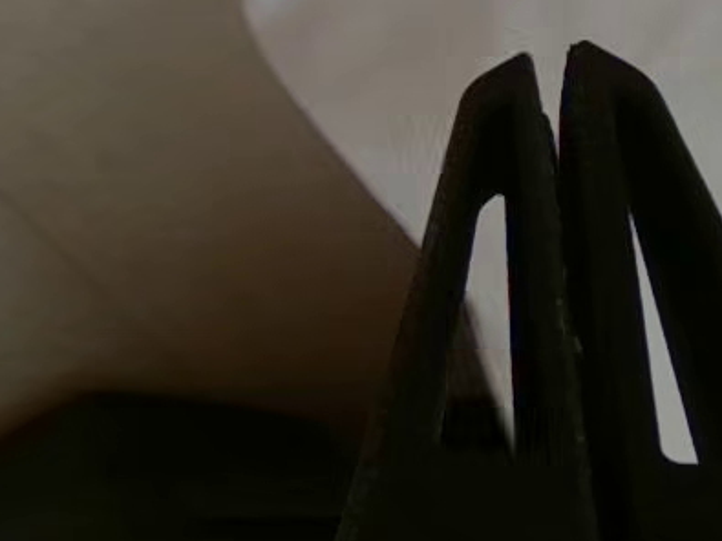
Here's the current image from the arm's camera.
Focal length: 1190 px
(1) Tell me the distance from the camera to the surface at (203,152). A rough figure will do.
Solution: 70 centimetres.
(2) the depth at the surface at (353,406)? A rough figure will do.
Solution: 82 centimetres.
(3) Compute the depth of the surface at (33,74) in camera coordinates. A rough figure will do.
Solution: 67 centimetres.
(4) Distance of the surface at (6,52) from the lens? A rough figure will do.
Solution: 66 centimetres.
